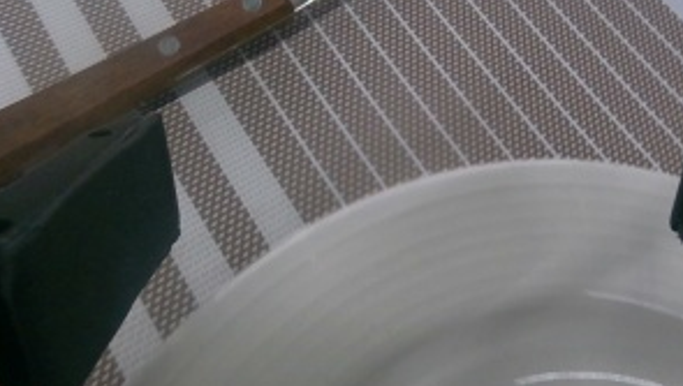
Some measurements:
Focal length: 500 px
Operator: How far from the camera would you say the spot at (63, 24) is? Reply in plain English.
Robot: Depth: 0.165 m.
Operator: Distance of the spot at (387, 352) from the lens? Reply in plain English.
Robot: The camera is 0.105 m from the spot at (387, 352).
Operator: I want to know how far the spot at (318, 12) is from the camera. Reply in plain English.
Robot: The depth is 0.167 m.
Operator: What's the as-the-crow-flies distance from the spot at (485, 248) to the spot at (387, 352)? Reply in plain English.
Robot: Best guess: 0.030 m.
Operator: Estimate the camera's range to the spot at (274, 283). Reply in plain English.
Robot: Around 0.100 m.
Operator: From the camera's point of view, is the spot at (663, 283) more than 0.2 m away?
Robot: No
Operator: Give the depth of the spot at (397, 294) relative to the camera. Reply in plain English.
Robot: Close to 0.104 m.
